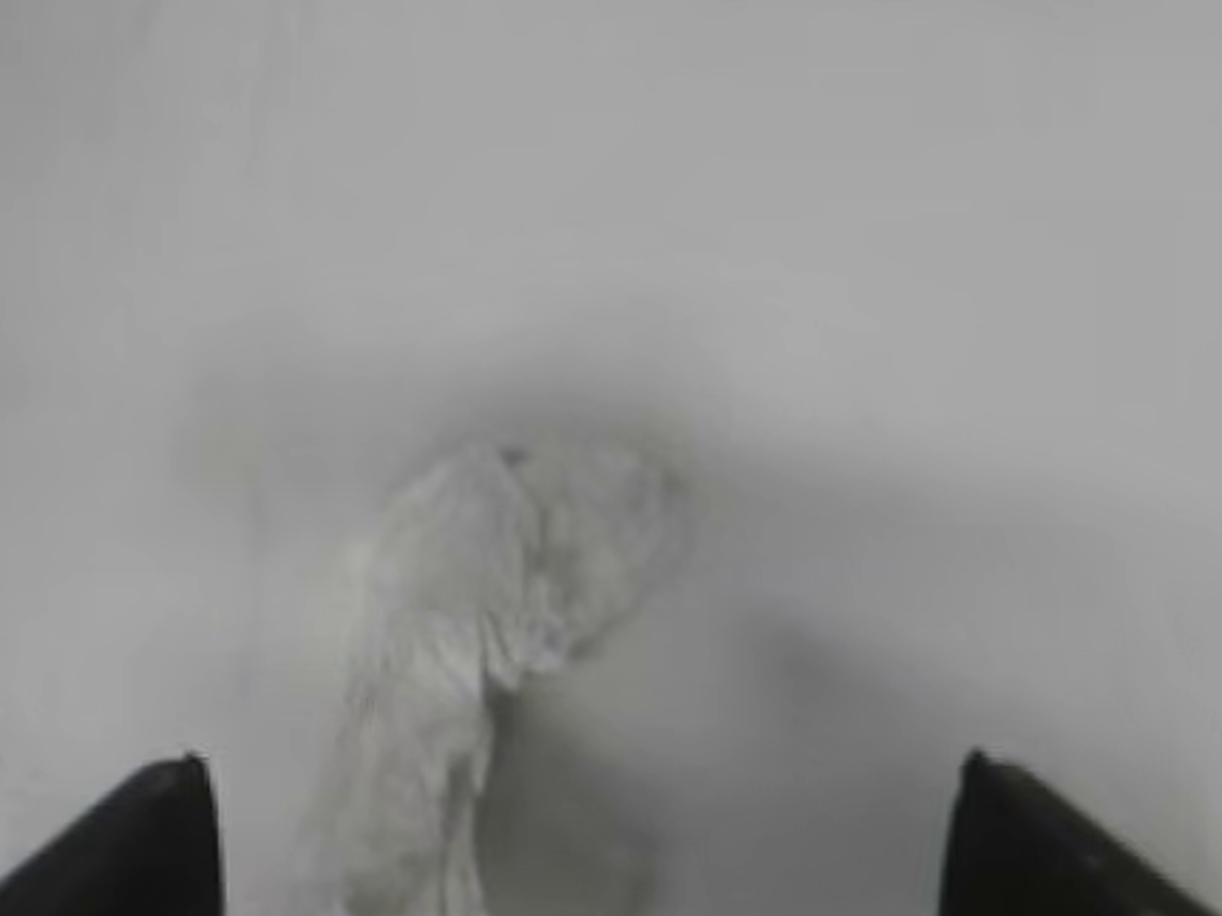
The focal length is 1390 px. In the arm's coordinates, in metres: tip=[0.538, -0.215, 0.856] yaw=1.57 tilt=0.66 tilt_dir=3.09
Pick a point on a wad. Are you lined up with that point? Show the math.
Wad: pixel (472, 778)
Spot straight below the gripper: (540, 887)
Error right in the picture: about -0.012 m
Error up in the picture: about 0.017 m
Picture right, in the arm's axes = (cos(yaw), sin(yaw)) = (cos(1.57), sin(1.57)) = (0.001, 1.000)
Picture up, in the arm's axes = (-sin(yaw), cos(yaw)) = (-1.000, 0.001)
Move = error right * picture right + error up * picture up = -0.012 * (0.001, 1.000) + 0.017 * (-1.000, 0.001) = (-0.017, -0.012) m
New position = tip + move = (0.538, -0.215) + (-0.017, -0.012) = (0.521, -0.227) m
Distance to move = sqrt((-0.017)^2 + (-0.012)^2) = 0.021 m
Lined up (within 0.02 m)? 0.021 >= 0.02, so no
